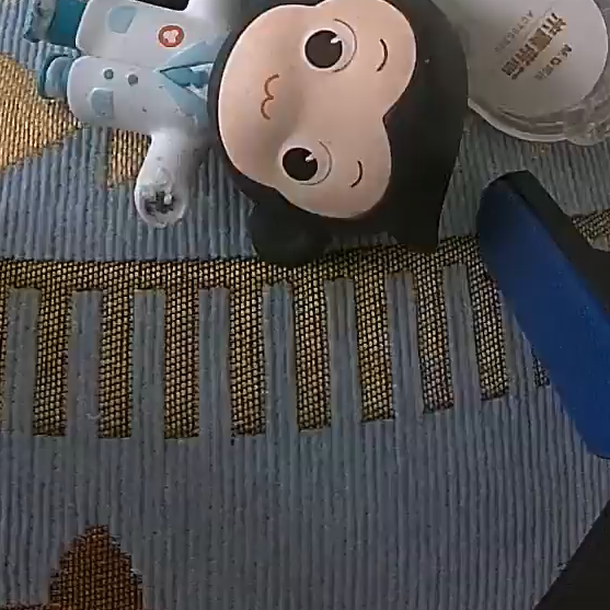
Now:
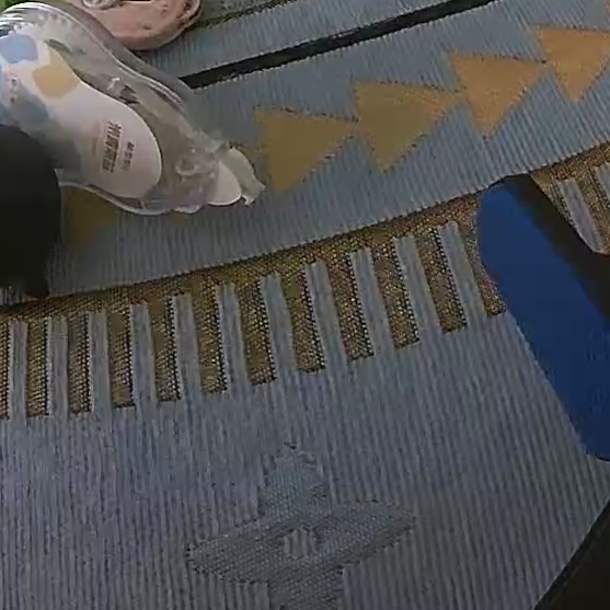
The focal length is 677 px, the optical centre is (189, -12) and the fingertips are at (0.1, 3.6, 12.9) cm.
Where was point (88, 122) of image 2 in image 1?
[516, 5]
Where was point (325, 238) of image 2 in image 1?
out of view
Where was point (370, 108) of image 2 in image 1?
out of view
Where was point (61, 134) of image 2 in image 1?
[457, 13]
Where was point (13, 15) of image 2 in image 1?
out of view
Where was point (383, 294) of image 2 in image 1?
out of view
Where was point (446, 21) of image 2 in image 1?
out of view
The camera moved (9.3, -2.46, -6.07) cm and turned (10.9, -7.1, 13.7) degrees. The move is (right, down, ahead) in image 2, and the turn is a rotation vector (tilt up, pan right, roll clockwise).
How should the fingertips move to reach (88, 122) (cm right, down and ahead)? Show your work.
In image 1: (516, 5)
Lens distortion: significant, but it mostly cancels in the depth
Without the rotation = (516, 5) rotated by (-10.9, 7.1, -13.7) degrees = (641, 45)
Parallax in x = 641 - 88 = 553 px
Pixels from centre = 641 - 189 = 452 px
Depth = (focal length * move right - pixels from centre * move ahead) / parallax = (677 * 9.3 - 452 * (-6.07)) / 553 = (6296.1 - (-2743.64)) / 553 = 9039.74 / 553 = 16.3 cm
Right of the camera = (x - centre x) * depth / focal length = (88 - 189) * 16.3 / 677 = -2.4 cm
Down from the camera = (y - centre y) * depth / focal length = (122 - (-12)) * 16.3 / 677 = 3.2 cm
From the fingertips = (right, down, depth) - fingertips = (-2.4, 3.2, 16.3) - (0.1, 3.6, 12.9) = (-2.5, -0.4, 3.4) cm
Would closing now pinch that exact spot? no
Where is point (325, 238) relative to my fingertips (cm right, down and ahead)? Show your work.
In image 1: out of view, so can't triangulate
Depth ≈ 14.8 cm
Right of the camera ≈ 3.2 cm
Down from the camera ≈ 5.8 cm
From the fingertips = (right, down, depth) - fingertips = (3.2, 5.8, 14.8) - (0.1, 3.6, 12.9) = (3.1, 2.2, 1.9) cm
Would closing now pinch that exact spot? no
